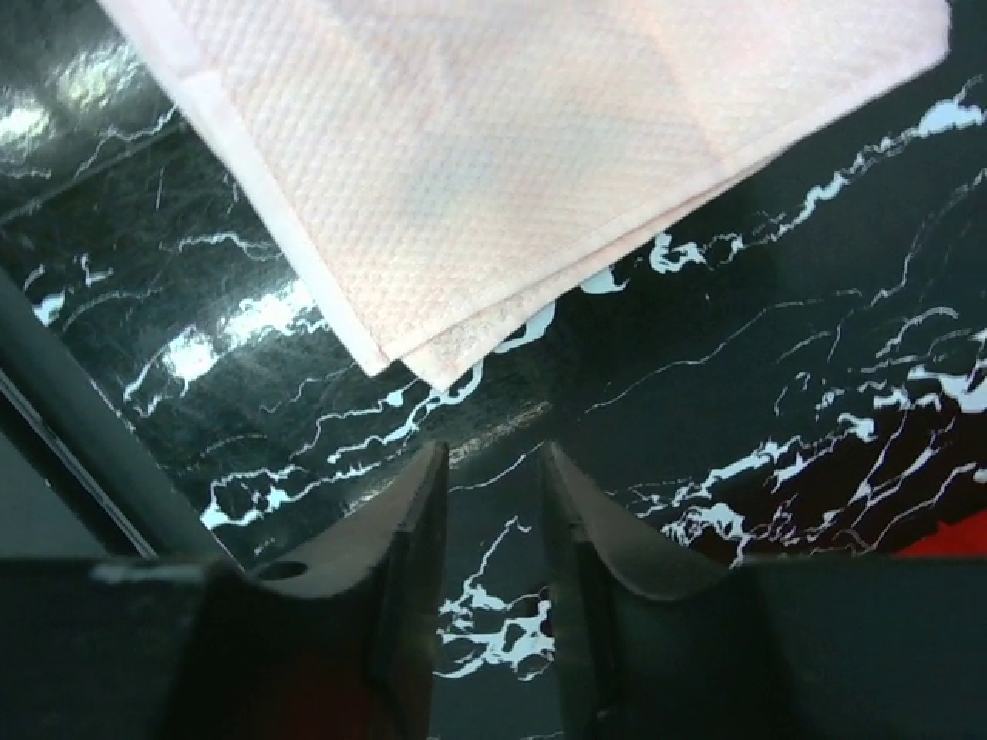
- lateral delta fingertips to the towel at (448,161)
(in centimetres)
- 1.7 cm to the left
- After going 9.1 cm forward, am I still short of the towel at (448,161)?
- yes
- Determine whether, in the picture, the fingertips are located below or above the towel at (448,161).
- below
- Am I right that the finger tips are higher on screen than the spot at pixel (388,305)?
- no
